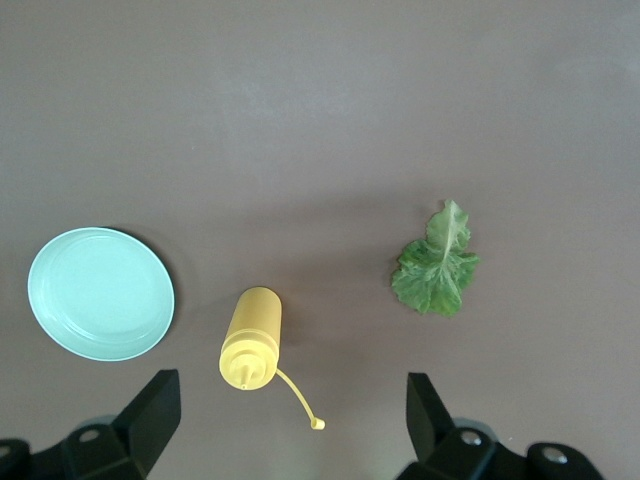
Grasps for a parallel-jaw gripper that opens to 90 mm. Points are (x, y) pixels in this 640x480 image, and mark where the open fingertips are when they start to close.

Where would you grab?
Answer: [[213, 346], [286, 363]]

